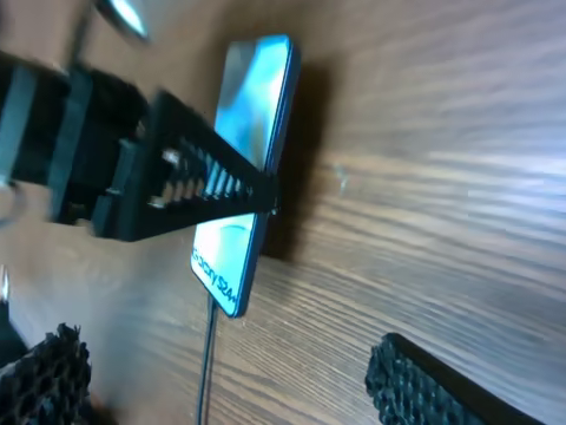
[INFO] gripper aim correction toward the phone located at (261, 71) (cm): right: 1.2 / up: 5.4
[INFO] end effector approach distance the phone located at (261, 71) (cm): 14.8
